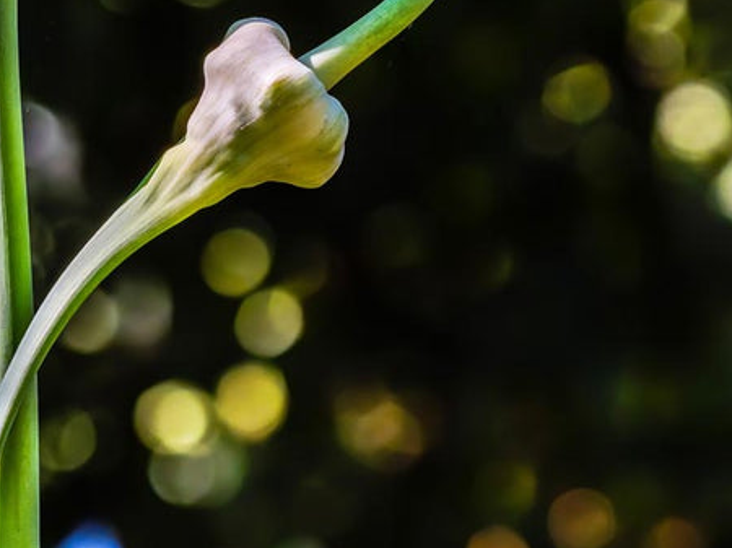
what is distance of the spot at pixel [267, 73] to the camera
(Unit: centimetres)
36.1cm

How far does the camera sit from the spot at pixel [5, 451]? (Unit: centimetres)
34.6cm

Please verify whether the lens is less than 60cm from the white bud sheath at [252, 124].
Yes

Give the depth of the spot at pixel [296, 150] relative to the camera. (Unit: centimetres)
36.6cm

